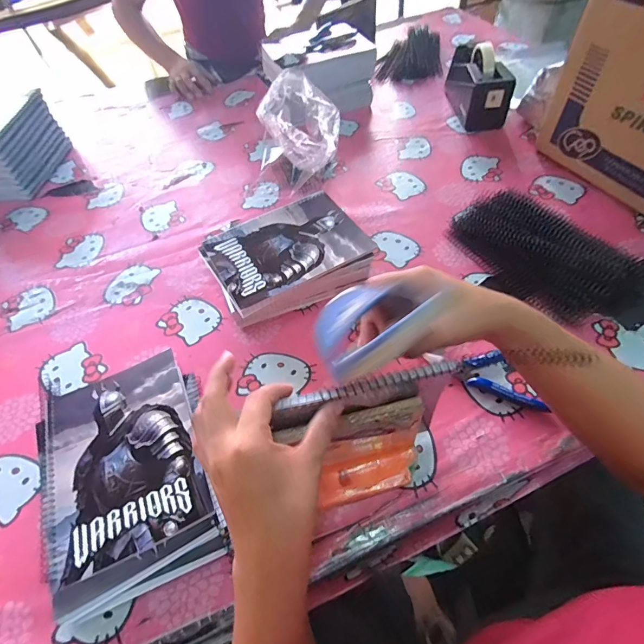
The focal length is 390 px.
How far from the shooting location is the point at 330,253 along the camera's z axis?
51.2cm

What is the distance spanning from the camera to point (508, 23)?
2020 mm

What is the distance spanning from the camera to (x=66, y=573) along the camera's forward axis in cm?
33.8

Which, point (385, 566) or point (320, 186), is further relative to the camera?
point (320, 186)

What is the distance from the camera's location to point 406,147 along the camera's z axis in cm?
78.6

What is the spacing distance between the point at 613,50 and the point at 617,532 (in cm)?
67.1

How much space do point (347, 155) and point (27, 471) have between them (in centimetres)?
71.4

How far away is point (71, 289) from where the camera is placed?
607mm

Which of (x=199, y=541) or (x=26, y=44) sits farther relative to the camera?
(x=26, y=44)

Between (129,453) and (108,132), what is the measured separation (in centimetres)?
80.4

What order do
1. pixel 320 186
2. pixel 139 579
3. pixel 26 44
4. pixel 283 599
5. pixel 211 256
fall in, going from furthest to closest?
pixel 26 44 → pixel 320 186 → pixel 211 256 → pixel 139 579 → pixel 283 599

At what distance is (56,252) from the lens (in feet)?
2.163

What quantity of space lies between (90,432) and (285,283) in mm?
271

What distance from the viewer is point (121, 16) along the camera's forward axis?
1.056m

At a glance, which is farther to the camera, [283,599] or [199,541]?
[199,541]

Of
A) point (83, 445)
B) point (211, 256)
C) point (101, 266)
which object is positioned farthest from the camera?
point (101, 266)

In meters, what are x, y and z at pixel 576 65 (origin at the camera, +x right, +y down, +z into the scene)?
(0.403, -0.407, 0.618)

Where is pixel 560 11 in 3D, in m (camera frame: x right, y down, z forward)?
(1.086, -1.411, 1.771)

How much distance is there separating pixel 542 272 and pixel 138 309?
568 mm

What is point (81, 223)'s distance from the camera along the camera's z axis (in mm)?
703

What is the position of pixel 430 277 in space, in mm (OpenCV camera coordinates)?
(91, -38, 327)

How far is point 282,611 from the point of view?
239mm

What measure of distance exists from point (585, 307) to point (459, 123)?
0.514m
